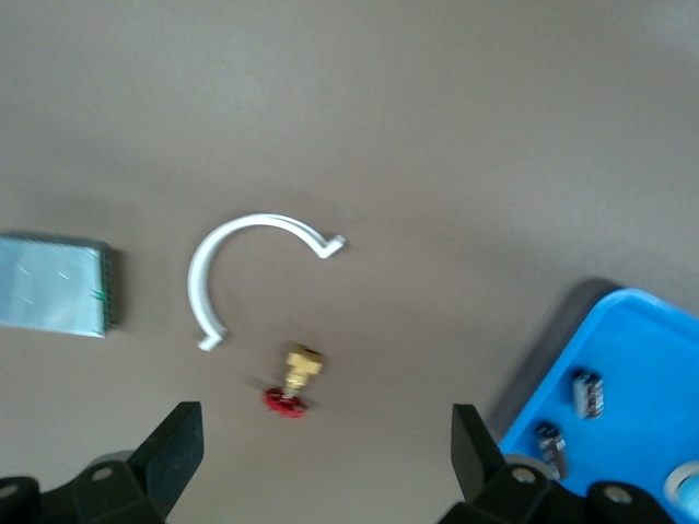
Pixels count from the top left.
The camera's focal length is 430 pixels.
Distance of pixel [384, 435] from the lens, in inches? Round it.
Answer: 20 in
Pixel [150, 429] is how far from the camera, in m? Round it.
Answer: 0.53 m
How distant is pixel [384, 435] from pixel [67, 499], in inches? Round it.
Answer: 18 in
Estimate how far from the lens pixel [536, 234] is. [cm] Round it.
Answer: 45 cm
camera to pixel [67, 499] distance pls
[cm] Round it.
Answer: 10 cm
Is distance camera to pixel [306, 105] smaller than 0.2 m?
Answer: no
